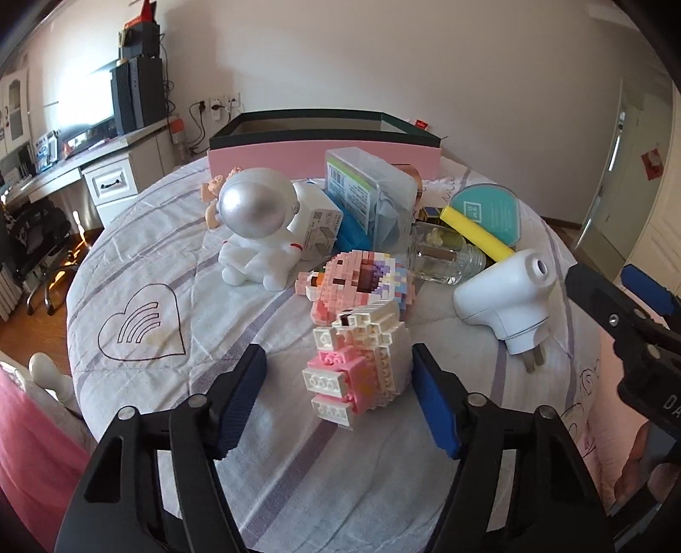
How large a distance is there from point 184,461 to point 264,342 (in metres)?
0.081

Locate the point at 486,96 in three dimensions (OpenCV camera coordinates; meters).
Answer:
(0.982, -1.187, 1.174)

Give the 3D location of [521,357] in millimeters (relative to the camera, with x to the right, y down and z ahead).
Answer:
(109, 46, 121)

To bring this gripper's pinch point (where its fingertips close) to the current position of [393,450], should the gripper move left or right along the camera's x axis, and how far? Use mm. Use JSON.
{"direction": "right", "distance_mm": 25}

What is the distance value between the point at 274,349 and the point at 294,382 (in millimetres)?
21

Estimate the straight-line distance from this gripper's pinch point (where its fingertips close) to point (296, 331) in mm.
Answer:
22

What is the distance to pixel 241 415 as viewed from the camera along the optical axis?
0.082 metres

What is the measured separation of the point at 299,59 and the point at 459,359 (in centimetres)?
147.9

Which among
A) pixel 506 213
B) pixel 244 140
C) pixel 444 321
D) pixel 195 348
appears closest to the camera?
pixel 195 348

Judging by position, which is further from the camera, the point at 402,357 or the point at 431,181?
the point at 431,181

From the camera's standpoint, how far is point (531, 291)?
103mm

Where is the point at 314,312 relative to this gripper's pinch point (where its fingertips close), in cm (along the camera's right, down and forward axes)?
(-1.0, -1.9, 0.0)

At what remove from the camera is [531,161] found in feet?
4.950

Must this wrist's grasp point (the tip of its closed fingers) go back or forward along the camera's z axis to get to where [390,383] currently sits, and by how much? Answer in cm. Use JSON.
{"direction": "back", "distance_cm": 3.6}

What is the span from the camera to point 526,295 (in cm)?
10.5

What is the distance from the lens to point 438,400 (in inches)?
3.03

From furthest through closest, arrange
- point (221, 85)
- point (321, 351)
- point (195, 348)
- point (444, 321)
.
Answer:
point (221, 85), point (444, 321), point (195, 348), point (321, 351)

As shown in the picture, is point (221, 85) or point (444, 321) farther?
point (221, 85)

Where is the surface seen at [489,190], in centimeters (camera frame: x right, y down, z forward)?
(12.8, -7.4, 18.0)

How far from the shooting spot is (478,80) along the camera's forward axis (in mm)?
1099

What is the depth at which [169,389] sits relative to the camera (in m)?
0.101

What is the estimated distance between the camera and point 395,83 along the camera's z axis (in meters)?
1.131

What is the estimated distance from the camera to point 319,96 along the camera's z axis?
1.148 metres

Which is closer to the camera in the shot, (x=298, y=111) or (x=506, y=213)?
(x=506, y=213)

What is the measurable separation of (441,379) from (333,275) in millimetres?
74

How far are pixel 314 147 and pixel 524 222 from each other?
0.262 metres

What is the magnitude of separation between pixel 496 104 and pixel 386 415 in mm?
1970
